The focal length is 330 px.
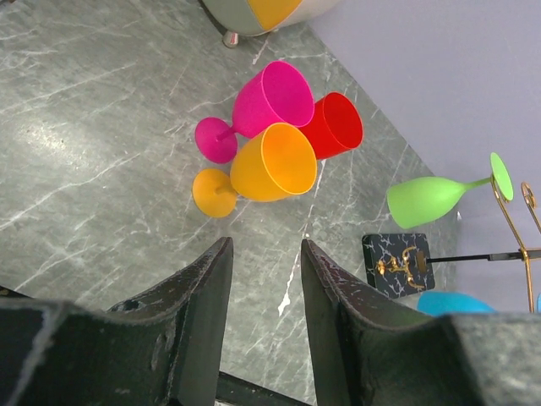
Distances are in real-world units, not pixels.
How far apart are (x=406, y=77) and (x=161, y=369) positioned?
33.62 inches

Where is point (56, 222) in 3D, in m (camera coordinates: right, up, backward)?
(-0.231, -0.018, -0.355)

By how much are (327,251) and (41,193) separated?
458 millimetres

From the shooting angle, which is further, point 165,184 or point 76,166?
point 165,184

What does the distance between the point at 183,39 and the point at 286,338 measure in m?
0.49

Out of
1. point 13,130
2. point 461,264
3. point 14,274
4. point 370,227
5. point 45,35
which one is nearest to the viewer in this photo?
point 14,274

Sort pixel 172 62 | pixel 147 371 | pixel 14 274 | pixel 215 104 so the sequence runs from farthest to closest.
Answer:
1. pixel 215 104
2. pixel 172 62
3. pixel 14 274
4. pixel 147 371

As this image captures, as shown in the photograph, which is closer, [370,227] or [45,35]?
[45,35]

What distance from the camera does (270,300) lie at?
0.52 m

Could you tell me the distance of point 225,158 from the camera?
1.684ft

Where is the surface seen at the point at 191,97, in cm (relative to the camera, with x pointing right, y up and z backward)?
(-11.8, 16.2, -49.8)

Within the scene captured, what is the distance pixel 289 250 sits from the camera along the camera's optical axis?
56.4 cm

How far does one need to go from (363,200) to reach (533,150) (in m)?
0.48

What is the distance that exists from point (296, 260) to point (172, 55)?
1.248 ft

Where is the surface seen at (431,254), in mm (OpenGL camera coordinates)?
(441, -133, -896)

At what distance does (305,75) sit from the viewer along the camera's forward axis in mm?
692

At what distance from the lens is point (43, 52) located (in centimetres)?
38.1

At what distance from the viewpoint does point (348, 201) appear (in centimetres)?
69.9

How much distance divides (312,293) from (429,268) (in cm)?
82.5

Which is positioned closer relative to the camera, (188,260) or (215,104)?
(188,260)

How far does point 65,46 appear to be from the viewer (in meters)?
0.40

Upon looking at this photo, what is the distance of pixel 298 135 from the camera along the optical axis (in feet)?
1.29

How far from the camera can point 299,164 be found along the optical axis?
409 millimetres
